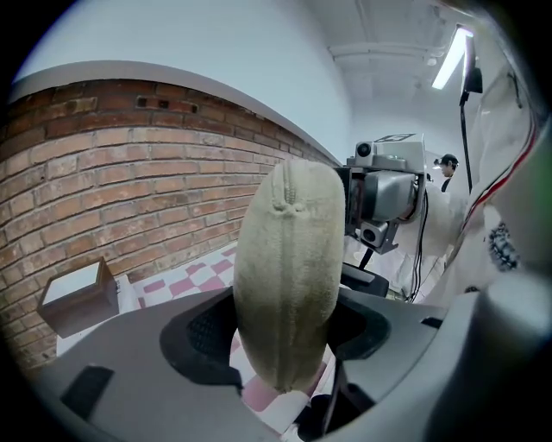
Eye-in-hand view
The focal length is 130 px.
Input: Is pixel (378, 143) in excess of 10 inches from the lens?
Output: Nope.
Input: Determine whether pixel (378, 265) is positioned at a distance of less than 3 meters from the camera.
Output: Yep.
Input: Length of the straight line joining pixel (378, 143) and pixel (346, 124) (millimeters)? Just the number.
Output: 2395
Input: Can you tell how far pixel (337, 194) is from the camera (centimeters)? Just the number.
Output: 6.7
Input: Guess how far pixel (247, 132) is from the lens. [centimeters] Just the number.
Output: 58.3
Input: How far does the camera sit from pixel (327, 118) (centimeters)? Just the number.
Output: 101.5
